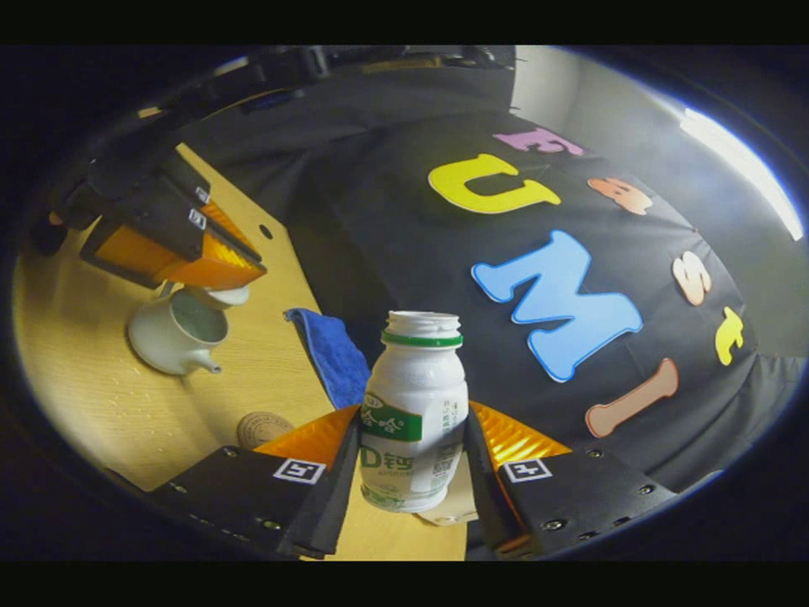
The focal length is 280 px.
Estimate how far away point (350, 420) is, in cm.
12.9
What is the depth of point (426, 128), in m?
0.719
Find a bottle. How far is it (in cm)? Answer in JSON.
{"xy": [412, 411], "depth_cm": 11.6}
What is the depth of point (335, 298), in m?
0.668
